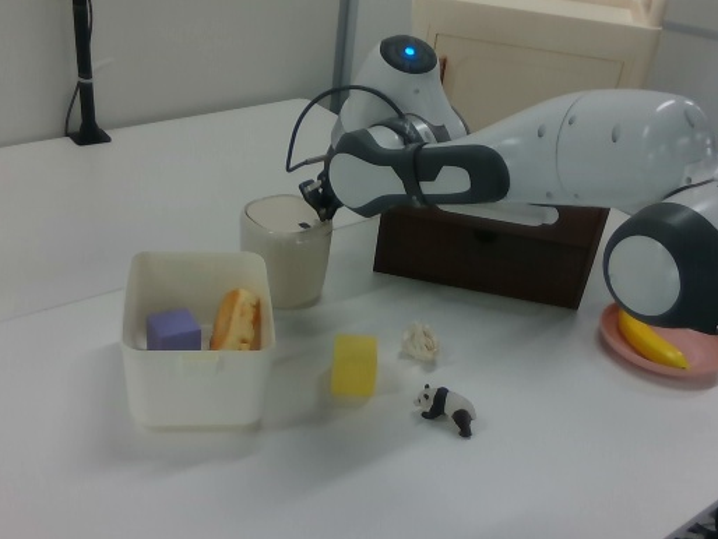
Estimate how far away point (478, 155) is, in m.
0.83
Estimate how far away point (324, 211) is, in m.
1.27
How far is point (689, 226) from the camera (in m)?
0.66
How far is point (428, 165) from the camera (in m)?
0.88
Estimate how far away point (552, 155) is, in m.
0.79
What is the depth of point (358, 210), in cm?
98.6
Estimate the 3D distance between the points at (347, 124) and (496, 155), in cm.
29.9
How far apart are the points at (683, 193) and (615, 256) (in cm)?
8.3
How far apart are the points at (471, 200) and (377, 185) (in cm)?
12.3
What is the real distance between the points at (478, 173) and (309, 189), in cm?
39.9
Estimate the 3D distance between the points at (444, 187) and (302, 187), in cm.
36.1
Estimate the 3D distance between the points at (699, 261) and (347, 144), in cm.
43.2
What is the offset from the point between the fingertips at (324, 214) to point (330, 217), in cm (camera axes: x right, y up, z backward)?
0.8, -0.5, 0.6
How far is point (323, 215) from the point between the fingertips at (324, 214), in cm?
1.9
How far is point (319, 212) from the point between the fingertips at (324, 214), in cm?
2.6
